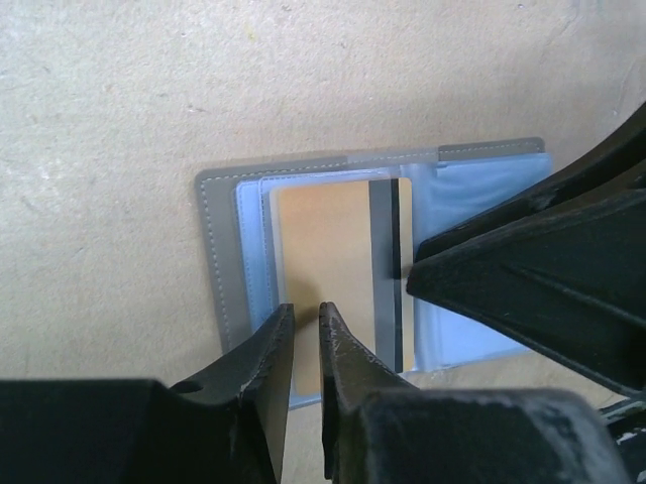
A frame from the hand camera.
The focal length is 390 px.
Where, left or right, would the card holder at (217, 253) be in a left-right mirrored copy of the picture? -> Right
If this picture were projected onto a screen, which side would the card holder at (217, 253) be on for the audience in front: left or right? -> Left
